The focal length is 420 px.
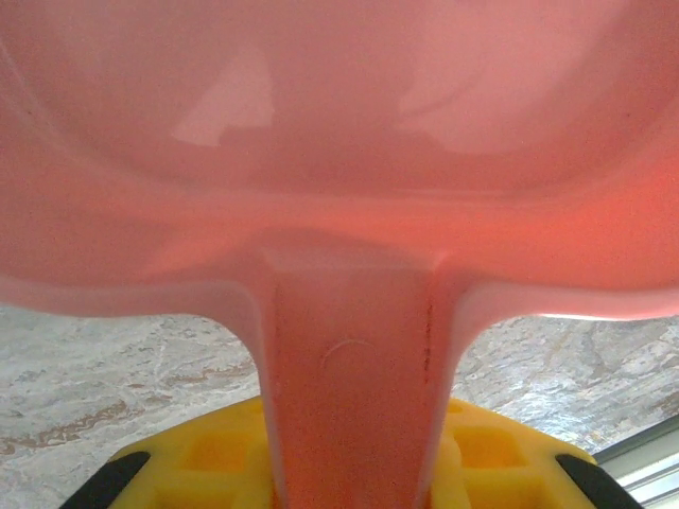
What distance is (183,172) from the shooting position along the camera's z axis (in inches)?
3.15

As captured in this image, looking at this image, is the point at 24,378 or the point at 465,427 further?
the point at 24,378

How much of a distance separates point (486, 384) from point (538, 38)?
12.0 centimetres

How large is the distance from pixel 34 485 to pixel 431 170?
207 mm

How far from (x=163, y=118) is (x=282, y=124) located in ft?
0.07

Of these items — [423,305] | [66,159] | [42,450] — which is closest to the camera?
[423,305]

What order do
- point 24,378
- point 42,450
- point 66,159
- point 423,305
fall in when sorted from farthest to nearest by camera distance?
point 42,450
point 24,378
point 66,159
point 423,305

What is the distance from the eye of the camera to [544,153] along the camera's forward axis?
7.9cm

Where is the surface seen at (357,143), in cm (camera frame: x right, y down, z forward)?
(0.2, -2.1, 7.9)

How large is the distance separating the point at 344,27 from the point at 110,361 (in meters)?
0.12

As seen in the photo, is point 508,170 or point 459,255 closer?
point 459,255

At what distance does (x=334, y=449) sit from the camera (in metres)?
0.06

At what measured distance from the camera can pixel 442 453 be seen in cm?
6.1

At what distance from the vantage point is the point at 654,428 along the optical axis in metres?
0.20

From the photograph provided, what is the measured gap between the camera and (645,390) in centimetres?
16.7

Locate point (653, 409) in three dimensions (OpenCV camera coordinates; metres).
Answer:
(0.132, 0.066, 0.176)

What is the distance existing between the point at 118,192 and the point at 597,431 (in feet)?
0.69

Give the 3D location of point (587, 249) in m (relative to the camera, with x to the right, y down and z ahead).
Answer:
(0.035, -0.001, 0.059)

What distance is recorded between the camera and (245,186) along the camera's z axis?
0.263 feet

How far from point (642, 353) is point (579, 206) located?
11.7cm

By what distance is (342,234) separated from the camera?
0.202 ft

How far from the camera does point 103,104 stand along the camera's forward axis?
0.08 m

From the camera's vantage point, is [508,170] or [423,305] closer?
[423,305]
